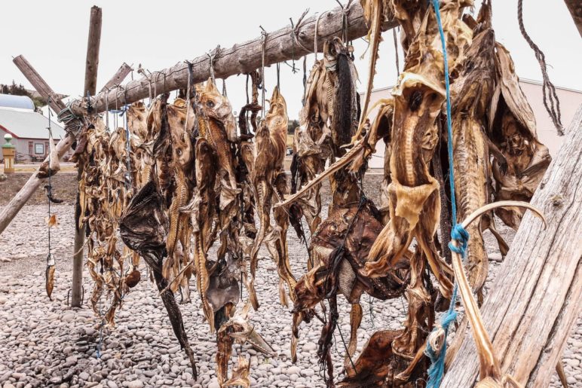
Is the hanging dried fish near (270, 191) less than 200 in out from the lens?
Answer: yes
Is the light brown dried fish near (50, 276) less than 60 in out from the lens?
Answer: no
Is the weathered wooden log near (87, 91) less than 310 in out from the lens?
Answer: yes
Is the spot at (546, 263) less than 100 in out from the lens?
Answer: yes
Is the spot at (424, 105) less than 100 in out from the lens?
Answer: yes
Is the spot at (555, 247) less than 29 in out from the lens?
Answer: no
